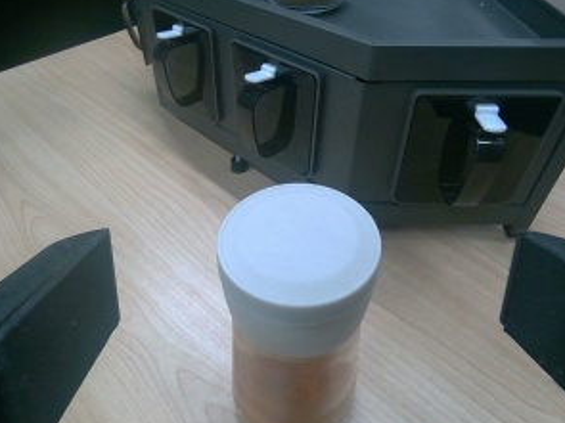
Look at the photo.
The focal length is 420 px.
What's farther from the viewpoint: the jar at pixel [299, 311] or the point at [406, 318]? The point at [406, 318]
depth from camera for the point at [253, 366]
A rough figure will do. Roughly 0.19 meters
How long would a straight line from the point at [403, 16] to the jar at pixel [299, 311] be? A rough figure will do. Roughly 0.30 meters
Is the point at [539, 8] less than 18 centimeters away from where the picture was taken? Nope
